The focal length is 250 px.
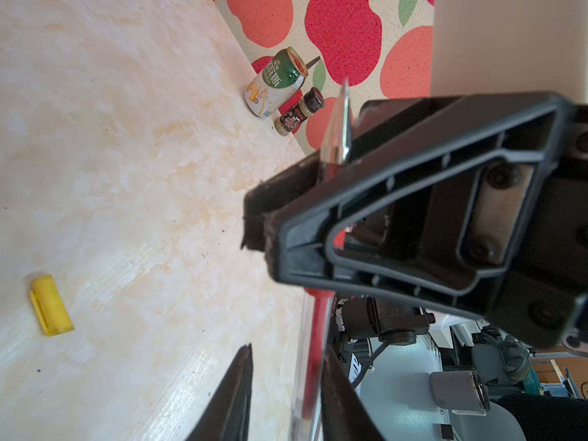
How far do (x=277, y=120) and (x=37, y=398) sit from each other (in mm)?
496

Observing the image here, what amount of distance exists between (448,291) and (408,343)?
0.357 metres

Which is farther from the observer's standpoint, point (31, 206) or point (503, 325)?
point (31, 206)

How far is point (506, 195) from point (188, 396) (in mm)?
271

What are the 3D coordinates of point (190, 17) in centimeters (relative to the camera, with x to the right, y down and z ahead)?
(-18.3, -33.6, 42.2)

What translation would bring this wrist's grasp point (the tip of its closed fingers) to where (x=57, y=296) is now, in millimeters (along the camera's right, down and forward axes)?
(-166, 2, 77)

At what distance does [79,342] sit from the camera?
0.592 ft

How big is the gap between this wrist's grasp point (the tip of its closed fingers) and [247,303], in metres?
0.231

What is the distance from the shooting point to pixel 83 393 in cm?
17.3

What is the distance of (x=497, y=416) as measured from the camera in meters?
1.214

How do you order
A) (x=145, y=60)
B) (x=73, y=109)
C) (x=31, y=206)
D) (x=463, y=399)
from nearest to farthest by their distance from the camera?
(x=31, y=206) < (x=73, y=109) < (x=145, y=60) < (x=463, y=399)

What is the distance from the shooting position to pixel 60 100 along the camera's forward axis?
221mm

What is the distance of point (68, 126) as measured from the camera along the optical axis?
0.723 ft

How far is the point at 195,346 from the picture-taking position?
24.5 cm

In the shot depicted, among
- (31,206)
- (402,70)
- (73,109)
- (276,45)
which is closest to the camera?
(31,206)

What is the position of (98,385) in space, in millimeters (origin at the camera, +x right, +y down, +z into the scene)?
(-146, 115, 181)

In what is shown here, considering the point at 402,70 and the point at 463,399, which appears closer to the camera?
the point at 402,70

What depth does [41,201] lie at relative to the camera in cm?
18.8

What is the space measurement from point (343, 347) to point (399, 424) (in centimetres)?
23.0

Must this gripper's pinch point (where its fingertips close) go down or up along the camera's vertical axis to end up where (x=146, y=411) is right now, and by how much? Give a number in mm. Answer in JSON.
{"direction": "down", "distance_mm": 96}

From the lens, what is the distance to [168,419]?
209 millimetres

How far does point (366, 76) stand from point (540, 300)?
0.563 metres

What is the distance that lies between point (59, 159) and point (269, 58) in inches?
20.11

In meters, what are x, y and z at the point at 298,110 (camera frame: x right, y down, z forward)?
(0.009, -0.208, 0.493)

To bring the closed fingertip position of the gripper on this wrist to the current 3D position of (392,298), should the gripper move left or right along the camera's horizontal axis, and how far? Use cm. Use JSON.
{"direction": "right", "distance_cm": 3.4}

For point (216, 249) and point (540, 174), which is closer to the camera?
point (540, 174)

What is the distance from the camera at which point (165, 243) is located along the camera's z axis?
0.256 metres
